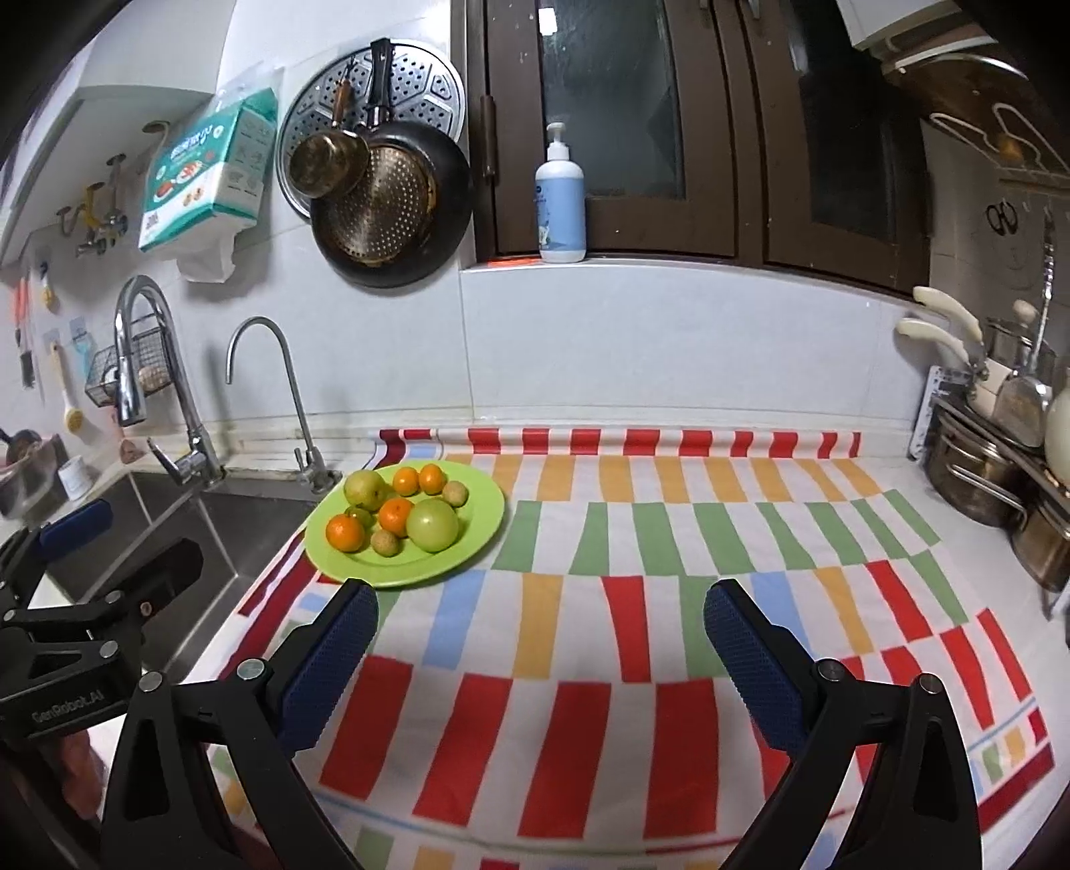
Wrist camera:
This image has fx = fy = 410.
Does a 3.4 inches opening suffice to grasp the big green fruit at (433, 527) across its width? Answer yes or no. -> yes
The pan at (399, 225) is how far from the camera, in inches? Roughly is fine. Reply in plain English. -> By my estimate, the pan at (399, 225) is 16 inches from the camera.
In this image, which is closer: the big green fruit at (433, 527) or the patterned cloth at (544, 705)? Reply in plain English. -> Of the big green fruit at (433, 527) and the patterned cloth at (544, 705), the camera is closer to the patterned cloth.
